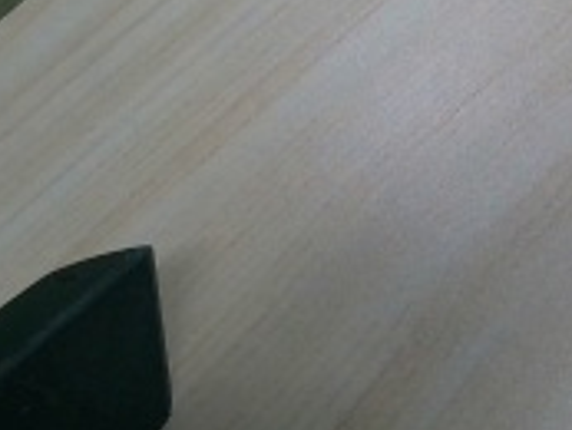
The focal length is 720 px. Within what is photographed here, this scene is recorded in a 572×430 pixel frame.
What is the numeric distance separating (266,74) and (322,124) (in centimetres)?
1.5

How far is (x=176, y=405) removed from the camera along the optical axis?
10.3cm

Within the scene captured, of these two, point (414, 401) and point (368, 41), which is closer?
point (414, 401)

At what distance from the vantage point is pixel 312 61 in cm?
12.7

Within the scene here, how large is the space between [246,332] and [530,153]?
2.04 inches

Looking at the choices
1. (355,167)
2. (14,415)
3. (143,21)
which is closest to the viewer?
(14,415)

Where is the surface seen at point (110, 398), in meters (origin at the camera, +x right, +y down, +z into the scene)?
(-0.017, 0.019, 0.079)

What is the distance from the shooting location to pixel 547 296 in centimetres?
9.9

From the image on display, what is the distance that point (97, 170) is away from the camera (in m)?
0.124

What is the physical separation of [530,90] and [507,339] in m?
0.044

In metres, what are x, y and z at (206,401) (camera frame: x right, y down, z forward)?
(-0.010, 0.026, 0.103)

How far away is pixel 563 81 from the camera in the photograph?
0.378 ft

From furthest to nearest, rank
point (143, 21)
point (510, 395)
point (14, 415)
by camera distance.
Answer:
1. point (143, 21)
2. point (510, 395)
3. point (14, 415)

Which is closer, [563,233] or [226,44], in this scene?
[563,233]

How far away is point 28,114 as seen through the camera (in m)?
0.132

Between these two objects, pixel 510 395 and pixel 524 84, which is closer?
pixel 510 395

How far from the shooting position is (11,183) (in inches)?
4.95

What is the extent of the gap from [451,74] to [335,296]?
44 mm

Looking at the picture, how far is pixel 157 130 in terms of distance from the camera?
0.126 metres

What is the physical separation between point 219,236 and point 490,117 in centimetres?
4.7

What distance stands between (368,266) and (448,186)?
0.059ft

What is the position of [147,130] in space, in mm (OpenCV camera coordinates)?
(-22, -14, 126)

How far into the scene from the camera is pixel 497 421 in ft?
0.304
